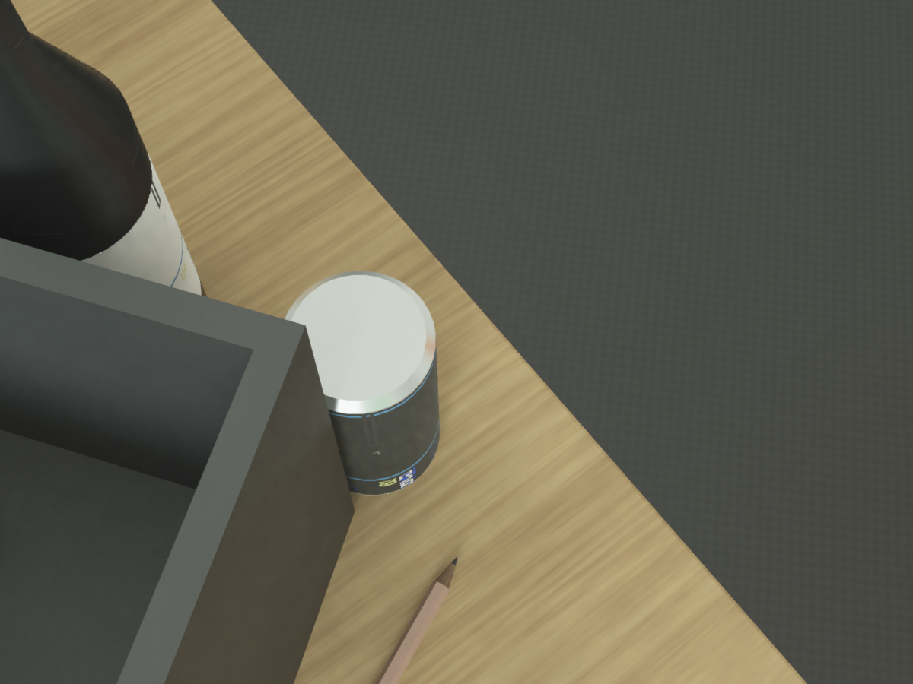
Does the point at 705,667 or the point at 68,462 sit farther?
the point at 68,462

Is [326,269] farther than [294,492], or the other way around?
[326,269]

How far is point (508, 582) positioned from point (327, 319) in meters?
0.168

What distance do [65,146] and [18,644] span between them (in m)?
0.259

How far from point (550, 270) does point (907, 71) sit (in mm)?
619

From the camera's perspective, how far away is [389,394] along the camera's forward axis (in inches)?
20.65

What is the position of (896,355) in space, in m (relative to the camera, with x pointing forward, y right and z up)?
(1.668, 0.576, -0.017)

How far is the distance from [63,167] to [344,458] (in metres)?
0.186

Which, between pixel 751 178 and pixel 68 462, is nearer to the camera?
pixel 68 462

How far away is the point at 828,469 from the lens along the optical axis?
1605 millimetres

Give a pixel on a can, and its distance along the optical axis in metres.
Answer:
(375, 375), 0.527 metres

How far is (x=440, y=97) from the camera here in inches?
72.20

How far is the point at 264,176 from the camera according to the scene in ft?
2.322

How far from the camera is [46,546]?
62.0 cm

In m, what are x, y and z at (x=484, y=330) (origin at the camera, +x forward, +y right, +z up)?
(0.669, 0.015, 0.006)

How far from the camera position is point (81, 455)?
63.9 cm

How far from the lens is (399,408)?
0.533m

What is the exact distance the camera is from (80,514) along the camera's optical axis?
2.054 ft
